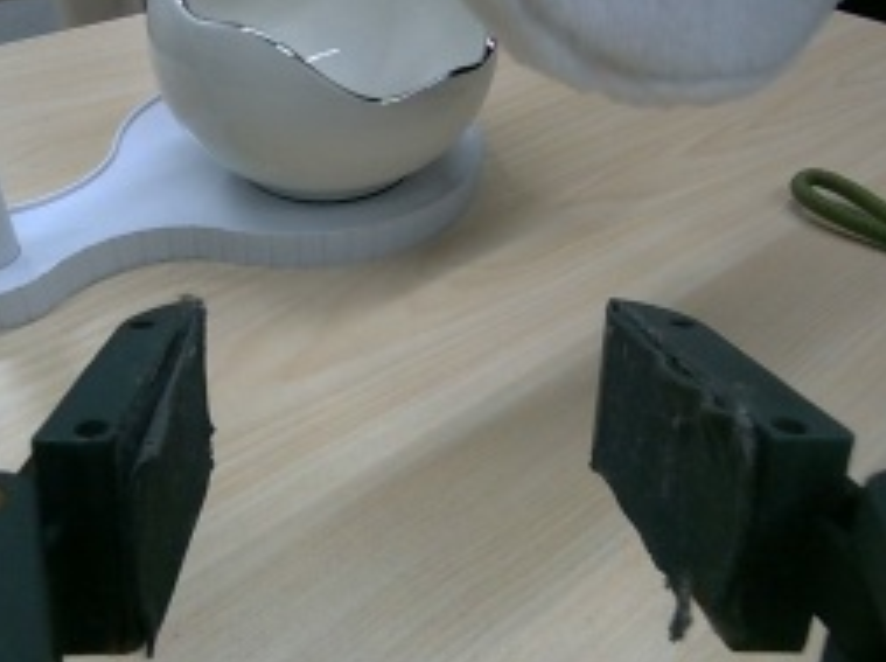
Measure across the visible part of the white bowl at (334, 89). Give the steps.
Real size: about 12.2 cm
Edge pixels: (148, 11), (487, 83)
Size in the image = sqrt((487 - 148)^2 + (83 - 11)^2) = 347 px
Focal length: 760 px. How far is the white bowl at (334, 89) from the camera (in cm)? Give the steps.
Depth = focal length * real size / size in the image = 760 * 12.2 / 347 = 26.7 cm
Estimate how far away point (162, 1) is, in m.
0.254
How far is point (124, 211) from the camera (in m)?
0.295
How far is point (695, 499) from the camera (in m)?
0.081
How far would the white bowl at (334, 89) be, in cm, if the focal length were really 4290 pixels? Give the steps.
Depth = focal length * real size / size in the image = 4290 * 12.2 / 347 = 150.8 cm
